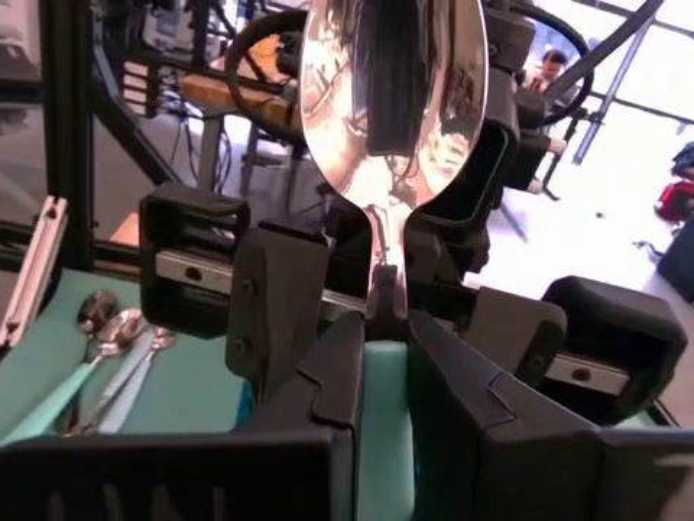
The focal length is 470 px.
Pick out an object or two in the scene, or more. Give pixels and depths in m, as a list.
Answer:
- shiny bowl (386, 87): 0.125 m

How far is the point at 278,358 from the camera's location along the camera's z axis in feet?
0.43

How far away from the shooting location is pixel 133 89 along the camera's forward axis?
1586 mm

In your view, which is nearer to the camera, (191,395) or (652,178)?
(191,395)

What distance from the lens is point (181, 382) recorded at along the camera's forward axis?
455 mm

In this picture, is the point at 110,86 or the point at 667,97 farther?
the point at 667,97

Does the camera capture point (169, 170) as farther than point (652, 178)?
No

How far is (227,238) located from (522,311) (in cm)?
10.3

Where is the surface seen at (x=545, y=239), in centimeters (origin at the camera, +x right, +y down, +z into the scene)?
(149.8, -15.8, 355.9)

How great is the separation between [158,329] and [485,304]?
0.43 meters

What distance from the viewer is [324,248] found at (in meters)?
0.14

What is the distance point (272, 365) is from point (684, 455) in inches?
4.25

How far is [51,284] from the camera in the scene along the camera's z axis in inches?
19.52

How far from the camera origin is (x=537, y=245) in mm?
3403

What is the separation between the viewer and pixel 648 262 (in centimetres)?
367.6

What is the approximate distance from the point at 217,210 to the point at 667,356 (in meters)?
0.15

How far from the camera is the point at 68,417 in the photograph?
38.9 cm

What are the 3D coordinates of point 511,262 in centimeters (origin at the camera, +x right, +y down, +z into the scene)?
(105.6, 1.4, 304.6)
